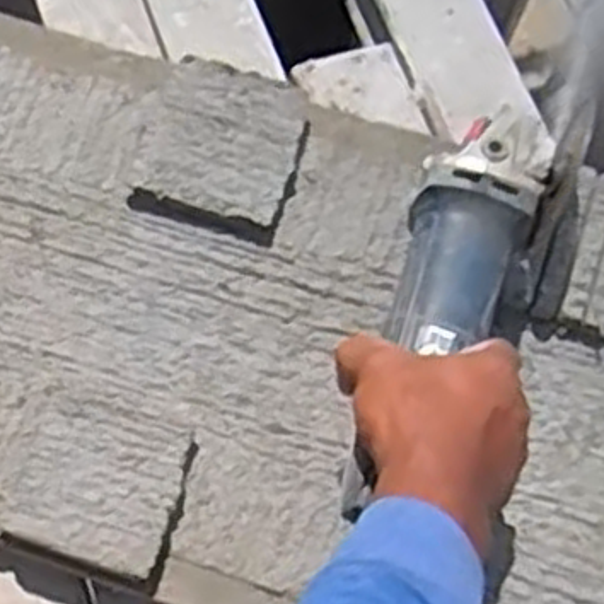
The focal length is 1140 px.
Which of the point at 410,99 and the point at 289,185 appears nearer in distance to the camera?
the point at 289,185

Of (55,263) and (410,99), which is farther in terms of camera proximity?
(410,99)

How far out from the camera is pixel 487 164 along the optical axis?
0.676 meters

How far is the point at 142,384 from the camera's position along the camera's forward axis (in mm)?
714

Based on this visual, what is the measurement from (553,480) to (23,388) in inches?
13.10

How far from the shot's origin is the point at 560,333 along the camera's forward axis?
0.744 meters

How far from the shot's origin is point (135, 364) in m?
0.719

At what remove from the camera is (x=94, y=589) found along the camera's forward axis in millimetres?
693

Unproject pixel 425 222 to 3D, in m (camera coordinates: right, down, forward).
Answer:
(0.071, -0.046, 0.678)

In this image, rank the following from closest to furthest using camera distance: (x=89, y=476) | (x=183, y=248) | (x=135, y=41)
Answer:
(x=89, y=476) < (x=183, y=248) < (x=135, y=41)

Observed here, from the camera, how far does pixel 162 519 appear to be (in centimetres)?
67.1

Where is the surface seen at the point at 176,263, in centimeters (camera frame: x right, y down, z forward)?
(-8.3, -2.5, 74.6)

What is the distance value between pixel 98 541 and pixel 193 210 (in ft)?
0.736

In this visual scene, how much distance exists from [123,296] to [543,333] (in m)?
0.269

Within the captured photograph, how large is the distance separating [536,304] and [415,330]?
5.05 inches

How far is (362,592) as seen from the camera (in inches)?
17.82

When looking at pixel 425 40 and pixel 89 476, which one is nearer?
pixel 89 476

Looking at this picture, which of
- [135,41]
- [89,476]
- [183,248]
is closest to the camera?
[89,476]

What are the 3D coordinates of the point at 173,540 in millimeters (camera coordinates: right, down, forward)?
(-78, 143, 683)

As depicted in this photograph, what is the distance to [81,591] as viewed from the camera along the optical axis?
69.5cm

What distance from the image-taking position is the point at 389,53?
0.853 m

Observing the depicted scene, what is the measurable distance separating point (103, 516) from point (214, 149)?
252 millimetres

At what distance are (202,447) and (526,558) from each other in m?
0.201
